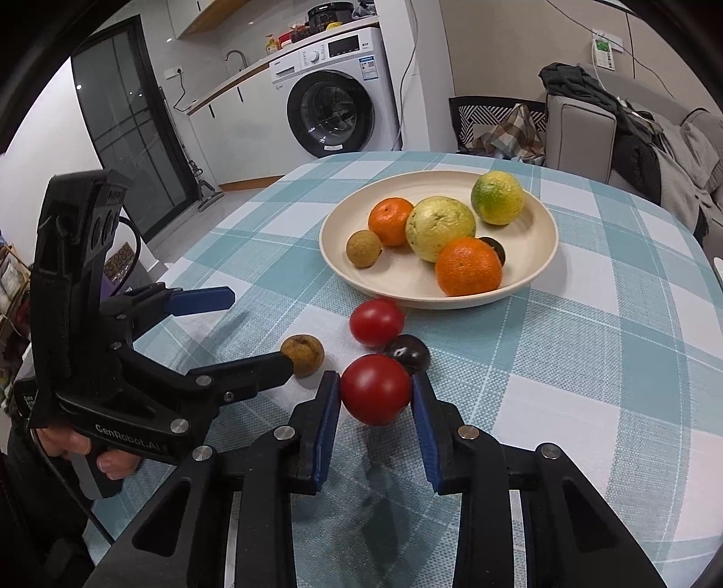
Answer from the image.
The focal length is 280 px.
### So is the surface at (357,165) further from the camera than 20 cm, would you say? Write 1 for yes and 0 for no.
1

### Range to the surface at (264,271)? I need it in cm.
~25.2 cm.

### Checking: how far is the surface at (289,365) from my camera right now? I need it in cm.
~13.5 cm.

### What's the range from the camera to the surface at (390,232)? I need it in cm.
~20.8 cm.

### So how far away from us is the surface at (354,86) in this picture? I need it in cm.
~85.0 cm.

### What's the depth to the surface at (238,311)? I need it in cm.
~22.1 cm.

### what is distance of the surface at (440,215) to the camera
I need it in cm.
~17.1 cm.

